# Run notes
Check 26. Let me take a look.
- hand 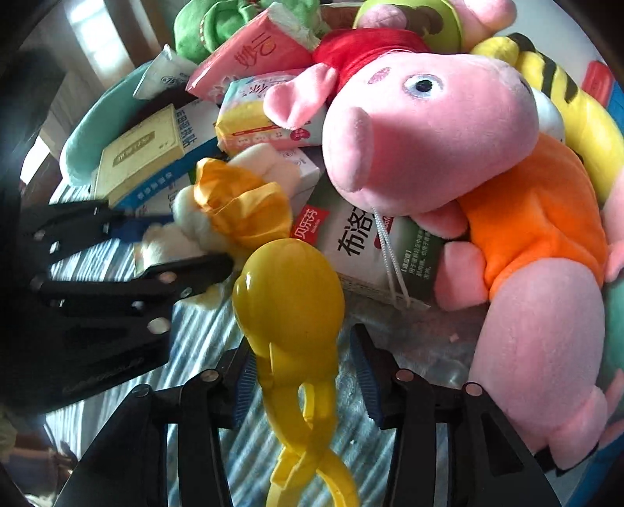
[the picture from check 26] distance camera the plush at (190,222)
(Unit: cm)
11.5cm.
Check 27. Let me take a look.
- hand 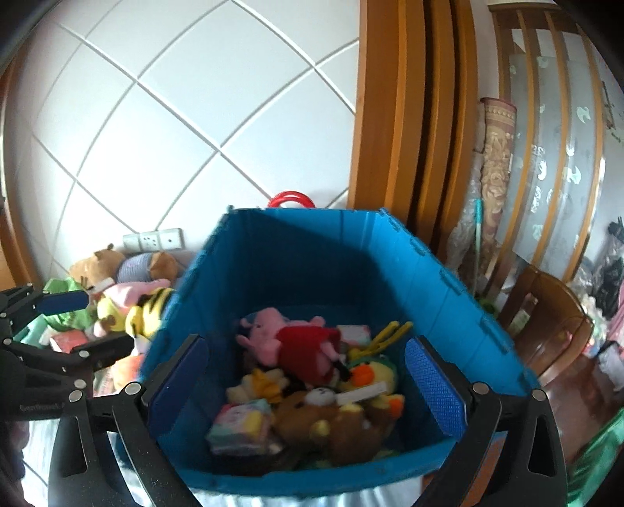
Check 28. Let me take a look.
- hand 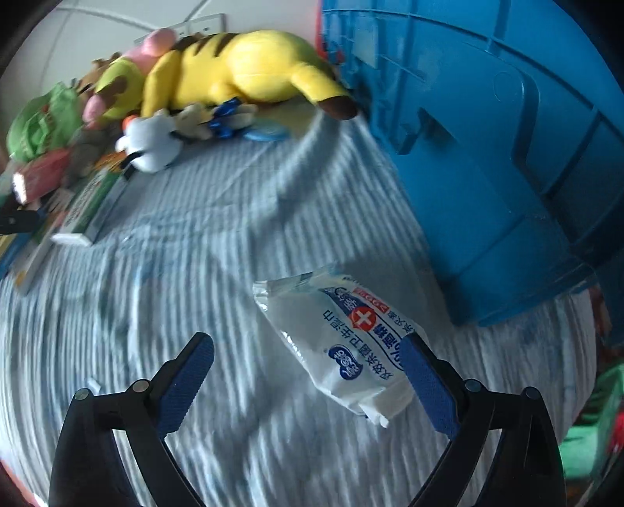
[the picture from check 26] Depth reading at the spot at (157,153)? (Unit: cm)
15.3cm.
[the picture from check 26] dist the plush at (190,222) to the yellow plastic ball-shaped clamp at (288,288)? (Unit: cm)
7.2cm.
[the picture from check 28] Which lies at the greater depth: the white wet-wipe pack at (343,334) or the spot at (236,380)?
The spot at (236,380).
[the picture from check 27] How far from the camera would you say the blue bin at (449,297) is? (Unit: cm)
31.6cm.
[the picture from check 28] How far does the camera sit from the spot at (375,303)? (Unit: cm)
12.2cm.
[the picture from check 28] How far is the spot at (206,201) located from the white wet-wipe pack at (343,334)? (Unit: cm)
16.7cm.
